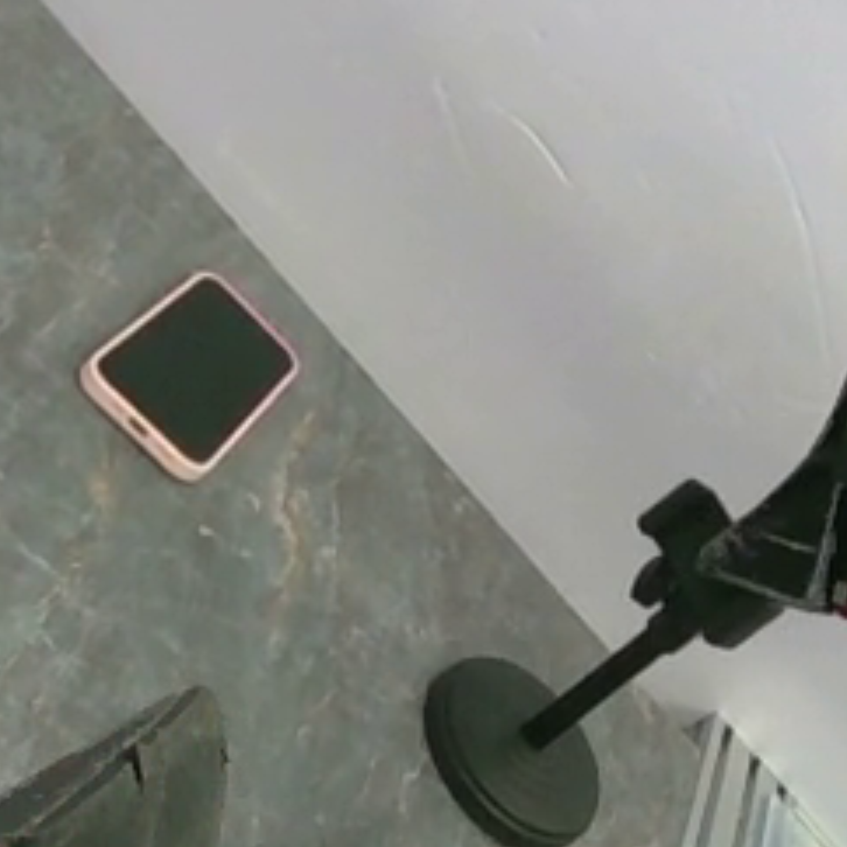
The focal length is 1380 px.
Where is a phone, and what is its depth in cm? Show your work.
Location: (187, 379)
Endpoints: (137, 319), (246, 428)
Size in pixels = sqrt((246 - 137)^2 + (428 - 319)^2) = 154 px
Actual size ≈ 7.6 cm
Distance = focal length * actual size / size in pixels = 1380 * 7.6 / 154 = 68.1 cm
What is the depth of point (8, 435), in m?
0.588
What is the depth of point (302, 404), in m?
0.782
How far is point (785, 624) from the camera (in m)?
0.925
